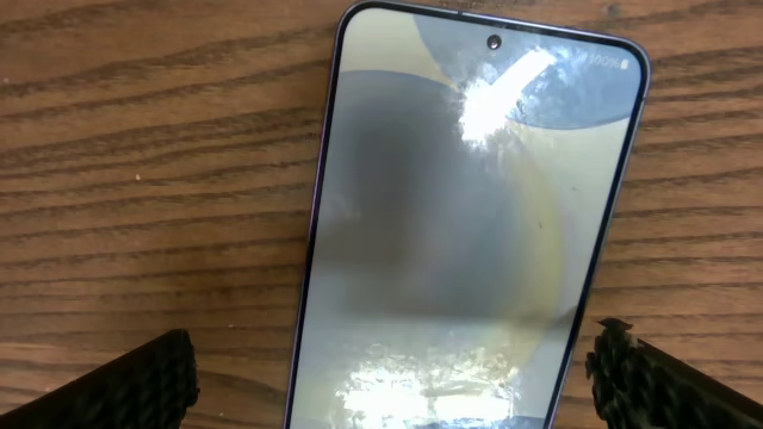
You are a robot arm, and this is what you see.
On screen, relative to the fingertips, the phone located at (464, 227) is higher.
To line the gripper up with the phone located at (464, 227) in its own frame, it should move 2.2 centimeters to the right and 2.5 centimeters up.
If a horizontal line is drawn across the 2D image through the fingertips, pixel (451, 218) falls above it.
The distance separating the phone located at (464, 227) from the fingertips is 3.8 centimeters.
